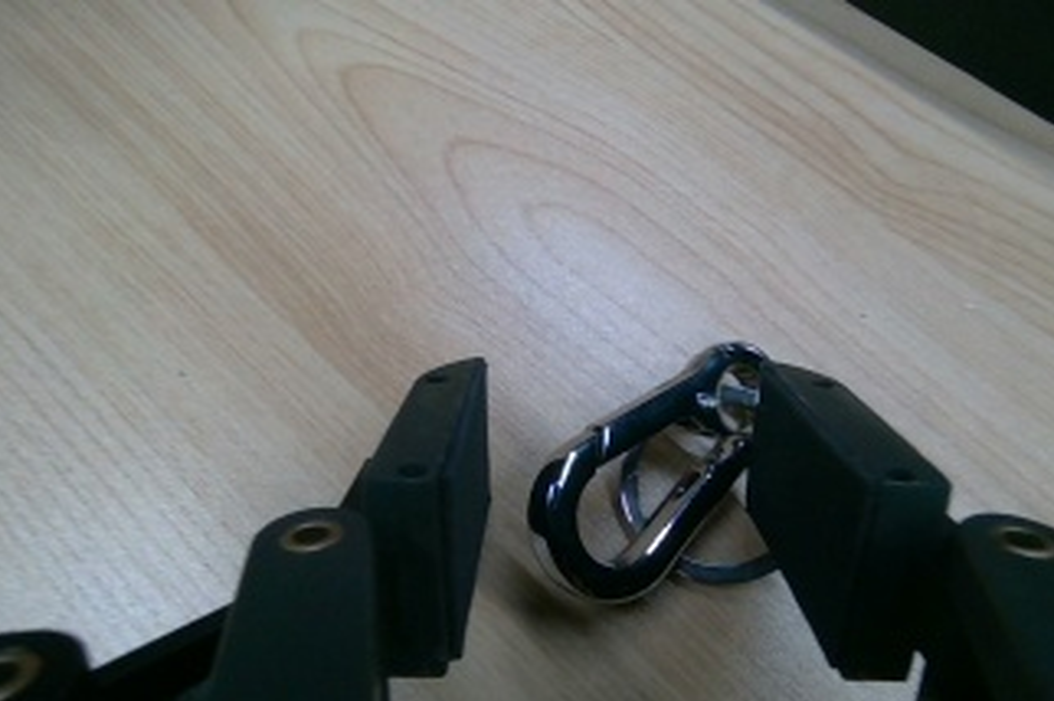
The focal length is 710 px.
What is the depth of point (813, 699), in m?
0.099
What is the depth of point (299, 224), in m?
0.129
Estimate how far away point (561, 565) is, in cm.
8.5
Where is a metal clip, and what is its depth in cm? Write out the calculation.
Pixel: (705, 401)
Edges: (553, 573), (761, 364)
Size in the image = sqrt((761 - 553)^2 + (573 - 364)^2) = 295 px
Physical size ≈ 3.9 cm
Distance = focal length * physical size / size in the image = 710 * 3.9 / 295 = 9.4 cm
